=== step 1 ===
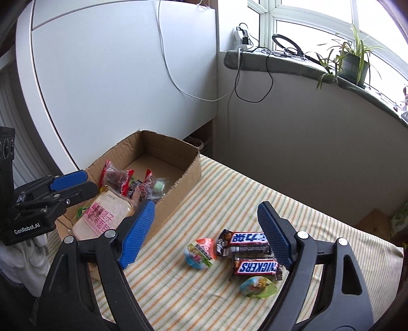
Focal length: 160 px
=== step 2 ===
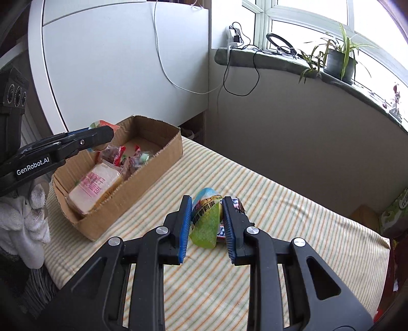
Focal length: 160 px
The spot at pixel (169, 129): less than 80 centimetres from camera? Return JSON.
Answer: {"value": true}
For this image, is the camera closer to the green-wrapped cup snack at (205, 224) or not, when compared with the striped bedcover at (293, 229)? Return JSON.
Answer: {"value": true}
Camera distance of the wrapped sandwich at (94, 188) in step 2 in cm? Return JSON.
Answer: {"value_cm": 20.7}
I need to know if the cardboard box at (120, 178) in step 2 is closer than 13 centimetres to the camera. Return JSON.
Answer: {"value": false}
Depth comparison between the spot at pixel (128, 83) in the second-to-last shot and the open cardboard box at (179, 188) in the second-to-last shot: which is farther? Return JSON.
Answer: {"value": "spot at pixel (128, 83) in the second-to-last shot"}
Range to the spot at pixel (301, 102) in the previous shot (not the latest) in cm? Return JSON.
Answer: {"value_cm": 45.2}
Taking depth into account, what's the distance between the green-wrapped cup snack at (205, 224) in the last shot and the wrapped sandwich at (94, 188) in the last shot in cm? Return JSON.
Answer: {"value_cm": 21.0}
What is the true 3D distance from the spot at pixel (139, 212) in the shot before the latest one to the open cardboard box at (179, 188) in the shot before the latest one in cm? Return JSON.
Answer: {"value_cm": 12.8}
